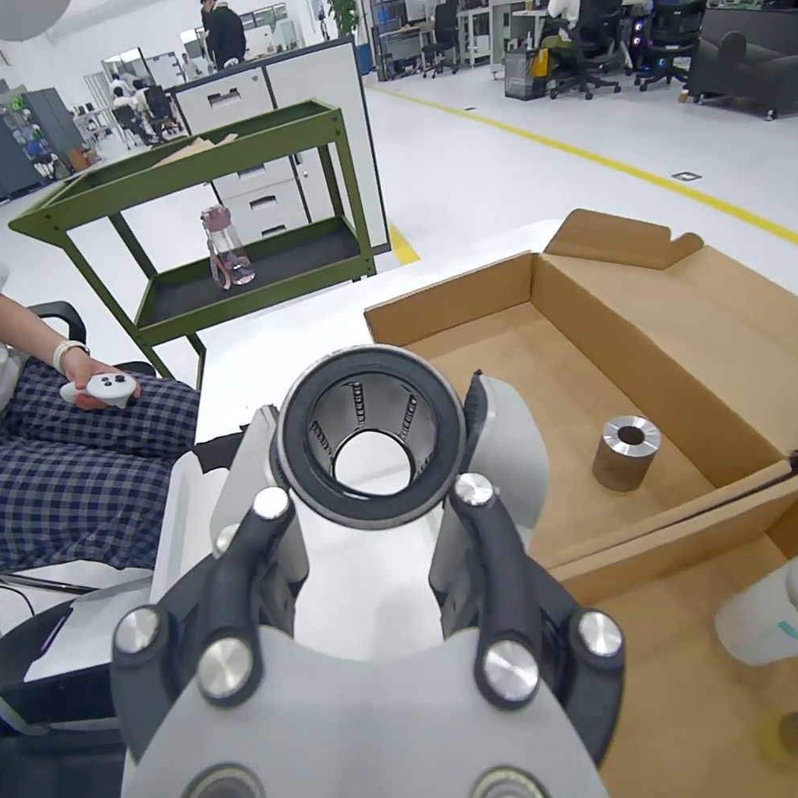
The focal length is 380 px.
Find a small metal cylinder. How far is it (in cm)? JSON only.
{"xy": [626, 452], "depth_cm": 26.6}
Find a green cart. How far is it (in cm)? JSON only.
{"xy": [196, 168], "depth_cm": 77.1}
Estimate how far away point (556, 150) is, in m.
2.535
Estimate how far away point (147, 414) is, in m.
0.638
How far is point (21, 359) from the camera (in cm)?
65.6
